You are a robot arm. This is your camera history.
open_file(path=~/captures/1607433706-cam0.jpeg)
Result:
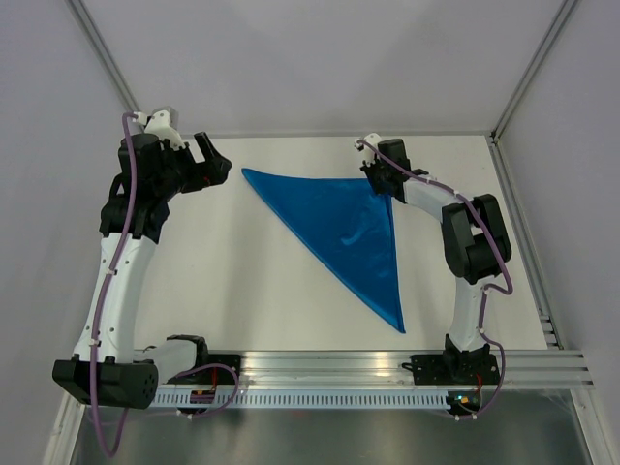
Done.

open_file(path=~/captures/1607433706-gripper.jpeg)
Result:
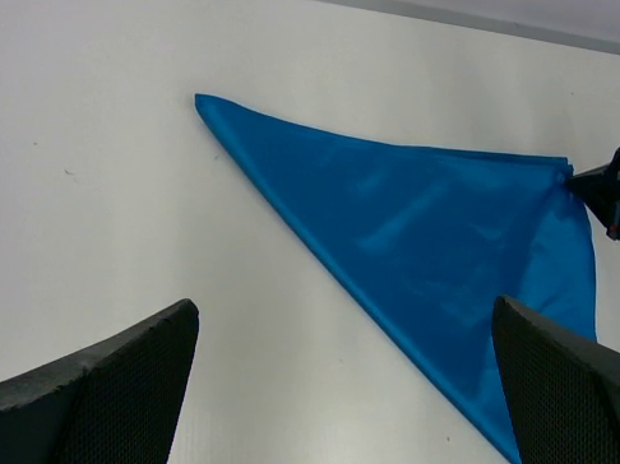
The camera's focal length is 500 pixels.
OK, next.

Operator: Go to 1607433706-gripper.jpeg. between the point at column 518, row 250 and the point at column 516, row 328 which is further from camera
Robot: The point at column 518, row 250.
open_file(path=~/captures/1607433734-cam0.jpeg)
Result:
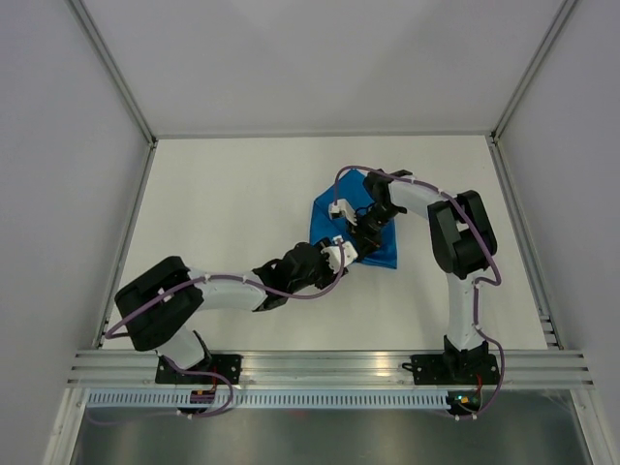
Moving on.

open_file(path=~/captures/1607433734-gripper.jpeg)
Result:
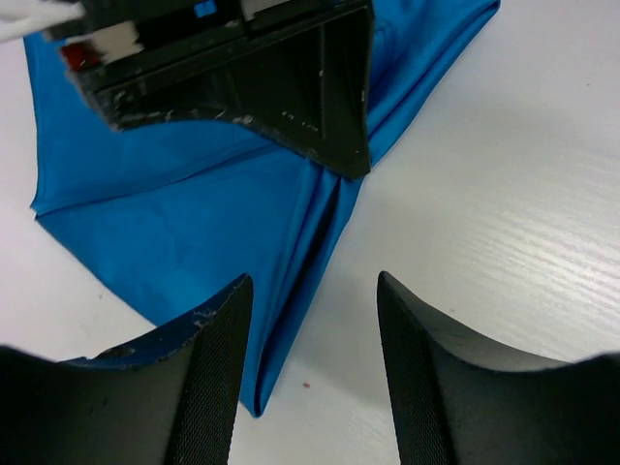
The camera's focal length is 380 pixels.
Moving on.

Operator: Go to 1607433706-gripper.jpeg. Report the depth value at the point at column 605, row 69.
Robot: Around 70.5cm.
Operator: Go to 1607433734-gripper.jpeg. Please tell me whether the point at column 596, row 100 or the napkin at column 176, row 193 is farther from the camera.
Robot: The napkin at column 176, row 193.
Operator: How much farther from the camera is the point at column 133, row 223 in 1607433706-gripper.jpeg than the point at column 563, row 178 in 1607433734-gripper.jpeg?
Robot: 28.6cm.
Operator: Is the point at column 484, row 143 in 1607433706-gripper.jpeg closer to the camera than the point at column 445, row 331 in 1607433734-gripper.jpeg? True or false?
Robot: False.
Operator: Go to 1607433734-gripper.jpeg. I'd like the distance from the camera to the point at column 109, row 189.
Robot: Around 25.9cm.
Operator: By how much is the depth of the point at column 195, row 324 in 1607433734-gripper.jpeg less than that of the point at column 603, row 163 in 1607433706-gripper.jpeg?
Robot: 55.5cm.
